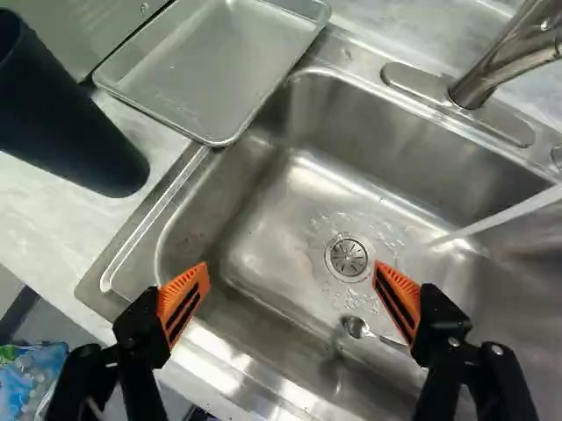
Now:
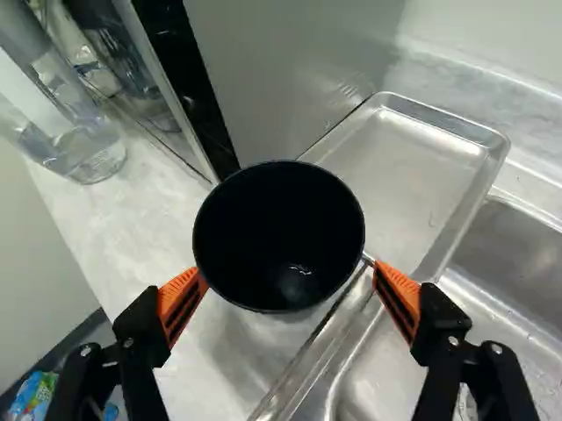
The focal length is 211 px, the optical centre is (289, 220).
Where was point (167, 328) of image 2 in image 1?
on the gripper
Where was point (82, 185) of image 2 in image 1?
out of view
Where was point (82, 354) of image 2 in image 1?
on the gripper
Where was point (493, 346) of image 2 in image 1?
on the gripper
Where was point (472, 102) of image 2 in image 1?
out of view
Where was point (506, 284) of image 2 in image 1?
[354, 158]
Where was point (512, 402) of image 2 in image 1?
on the gripper
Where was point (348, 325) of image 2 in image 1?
[175, 191]
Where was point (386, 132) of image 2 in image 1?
[227, 16]
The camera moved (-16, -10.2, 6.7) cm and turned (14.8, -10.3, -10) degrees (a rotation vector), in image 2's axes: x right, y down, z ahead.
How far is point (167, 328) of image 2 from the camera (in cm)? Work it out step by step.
In image 1: it moves with the camera, so can't triangulate
Depth by eye ≈ 12.3 cm
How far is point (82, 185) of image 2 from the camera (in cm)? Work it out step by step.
In image 1: out of view, so can't triangulate
Depth by eye ≈ 36.3 cm
